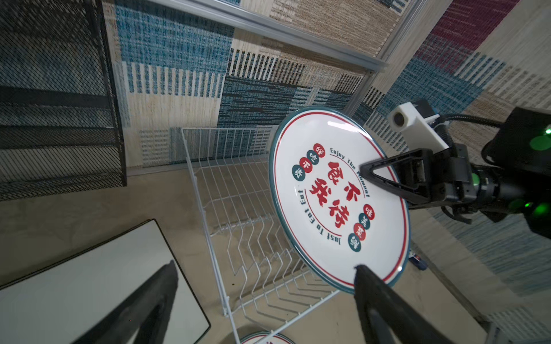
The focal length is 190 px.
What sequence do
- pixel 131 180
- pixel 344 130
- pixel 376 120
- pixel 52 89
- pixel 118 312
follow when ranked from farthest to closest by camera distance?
1. pixel 376 120
2. pixel 131 180
3. pixel 52 89
4. pixel 344 130
5. pixel 118 312

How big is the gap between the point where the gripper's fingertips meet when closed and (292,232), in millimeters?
78

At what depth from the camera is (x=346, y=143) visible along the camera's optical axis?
0.26 m

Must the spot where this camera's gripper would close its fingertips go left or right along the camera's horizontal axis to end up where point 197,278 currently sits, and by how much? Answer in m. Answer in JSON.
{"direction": "left", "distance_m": 0.133}

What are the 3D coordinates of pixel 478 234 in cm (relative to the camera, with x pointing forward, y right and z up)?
(55.2, 61.5, -18.2)

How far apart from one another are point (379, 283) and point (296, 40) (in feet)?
1.63

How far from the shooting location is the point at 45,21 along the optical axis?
0.29 m

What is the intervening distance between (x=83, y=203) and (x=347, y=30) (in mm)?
786

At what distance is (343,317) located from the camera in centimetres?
42.6

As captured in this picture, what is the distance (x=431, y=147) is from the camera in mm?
264

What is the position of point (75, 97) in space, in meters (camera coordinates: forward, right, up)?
(0.362, -0.355, 0.120)

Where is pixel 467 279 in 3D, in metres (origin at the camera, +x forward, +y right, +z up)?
(0.585, 0.615, -0.323)

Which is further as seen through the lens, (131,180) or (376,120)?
(376,120)

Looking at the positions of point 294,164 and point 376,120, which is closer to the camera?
point 294,164

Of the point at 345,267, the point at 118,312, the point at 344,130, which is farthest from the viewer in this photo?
the point at 344,130

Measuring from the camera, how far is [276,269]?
1.469 feet

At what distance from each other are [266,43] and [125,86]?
13.14 inches

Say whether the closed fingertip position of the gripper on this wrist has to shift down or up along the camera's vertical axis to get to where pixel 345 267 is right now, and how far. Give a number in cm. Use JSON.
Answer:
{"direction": "down", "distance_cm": 4.1}

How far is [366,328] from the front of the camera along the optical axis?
89mm

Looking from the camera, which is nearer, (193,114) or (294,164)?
(294,164)

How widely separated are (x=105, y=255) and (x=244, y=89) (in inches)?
17.96

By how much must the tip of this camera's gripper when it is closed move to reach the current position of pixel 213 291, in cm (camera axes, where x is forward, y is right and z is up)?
(28.3, -10.0, -17.9)

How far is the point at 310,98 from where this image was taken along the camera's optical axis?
0.69 m

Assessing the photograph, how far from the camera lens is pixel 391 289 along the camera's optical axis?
78mm

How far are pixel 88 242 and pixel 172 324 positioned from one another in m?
0.22

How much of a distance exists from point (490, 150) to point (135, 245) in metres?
0.55

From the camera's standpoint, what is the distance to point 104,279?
30.5 centimetres
